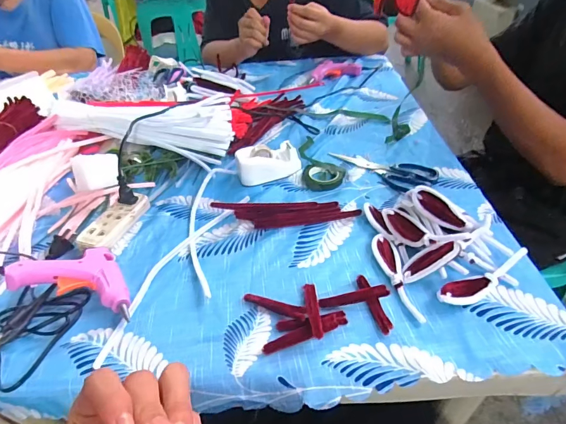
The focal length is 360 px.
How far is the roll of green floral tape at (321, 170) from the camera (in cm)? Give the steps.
Edge pixels: (299, 148), (338, 186)
Actual size ~ 9.2 cm
Size in the image = sqrt((338 - 299)**2 + (186 - 148)**2) = 54 px
Distance from the camera = focal length * actual size / size in the image = 360 * 9.2 / 54 = 61.3 cm
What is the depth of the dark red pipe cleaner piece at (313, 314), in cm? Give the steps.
Edge pixels: (306, 283), (319, 339)
Actual size ~ 6.0 cm
Size in the image = sqrt((319 - 306)**2 + (339 - 283)**2) = 57 px
Distance from the camera = focal length * actual size / size in the image = 360 * 6.0 / 57 = 37.9 cm
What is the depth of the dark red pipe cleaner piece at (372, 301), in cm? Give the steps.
Edge pixels: (359, 275), (388, 333)
Actual size ~ 7.0 cm
Size in the image = sqrt((388 - 359)**2 + (333 - 275)**2) = 65 px
Distance from the camera = focal length * actual size / size in the image = 360 * 7.0 / 65 = 38.8 cm
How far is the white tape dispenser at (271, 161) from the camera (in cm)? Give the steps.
Edge pixels: (237, 170), (299, 155)
Actual size ~ 10.3 cm
Size in the image = sqrt((299 - 237)**2 + (170 - 155)**2) = 64 px
Distance from the camera = focal length * actual size / size in the image = 360 * 10.3 / 64 = 57.9 cm
